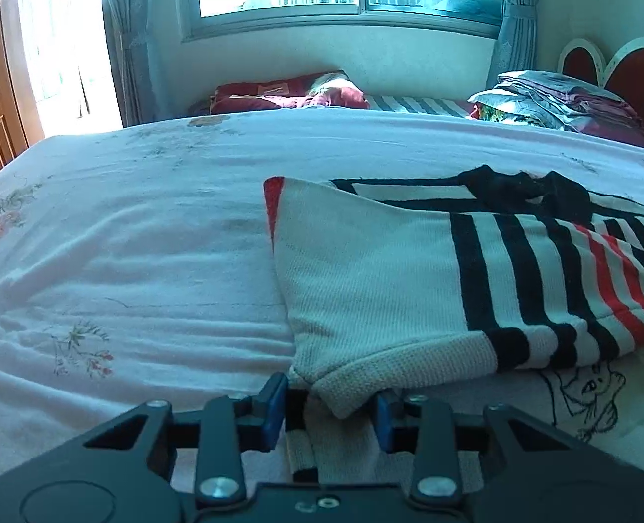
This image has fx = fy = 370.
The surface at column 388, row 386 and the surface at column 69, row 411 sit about 163 millimeters from each other.
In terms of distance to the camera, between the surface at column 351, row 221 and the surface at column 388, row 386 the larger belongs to the surface at column 351, row 221.
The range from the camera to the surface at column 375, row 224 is 233 millimeters.
